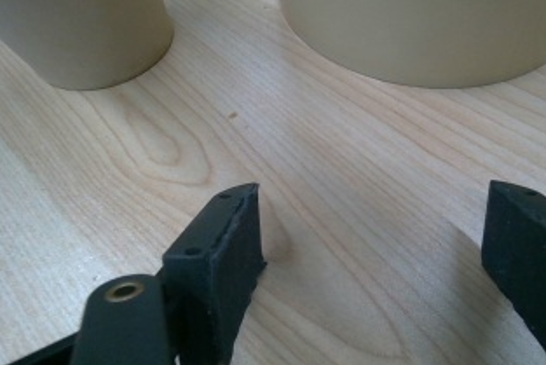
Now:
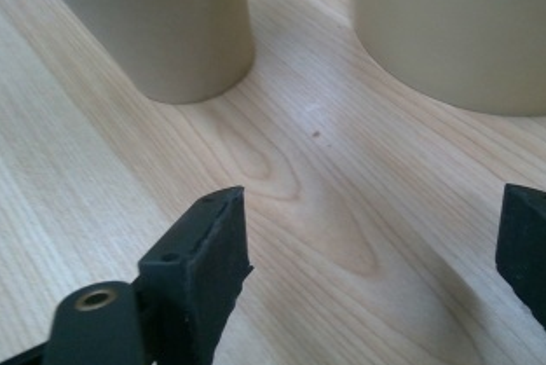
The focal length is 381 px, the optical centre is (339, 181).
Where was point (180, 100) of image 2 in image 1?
[85, 85]
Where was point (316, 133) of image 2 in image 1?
[233, 114]
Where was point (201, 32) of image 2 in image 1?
[92, 5]
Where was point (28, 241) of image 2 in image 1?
out of view
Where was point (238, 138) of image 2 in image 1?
[147, 123]
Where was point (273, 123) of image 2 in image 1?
[187, 105]
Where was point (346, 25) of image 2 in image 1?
[272, 5]
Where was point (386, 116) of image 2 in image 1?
[309, 93]
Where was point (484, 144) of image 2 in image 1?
[412, 117]
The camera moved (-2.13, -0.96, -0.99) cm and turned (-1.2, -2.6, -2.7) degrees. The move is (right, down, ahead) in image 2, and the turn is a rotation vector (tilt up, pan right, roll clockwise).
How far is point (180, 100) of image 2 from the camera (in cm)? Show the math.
Same point in image 1: (85, 85)
Lens distortion: small
With the camera's turn undone = (85, 85) rotated by (1.2, 2.6, 2.7) degrees = (113, 68)
Shift in x = 113 − 180 = -67 px
Pixels from centre = 113 − 339 = -226 px
Depth = (focal length × move right − pixels from centre × move ahead) / shift = (381 × (-2.13) − (-226) × (-0.99)) / (-67) = (-811.53 − 223.74) / (-67) = -1035.27 / (-67) = 15.5 cm
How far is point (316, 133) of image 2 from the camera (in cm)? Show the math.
Same point in image 1: (233, 114)
Lens distortion: small
With the camera's turn undone = (233, 114) rotated by (1.2, 2.6, 2.7) degrees = (254, 102)
Shift in x = 254 − 316 = -62 px
Pixels from centre = 254 − 339 = -85 px
Depth = (focal length × move right − pixels from centre × move ahead) / shift = (381 × (-2.13) − (-85) × (-0.99)) / (-62) = (-811.53 − 84.15) / (-62) = -895.68 / (-62) = 14.4 cm
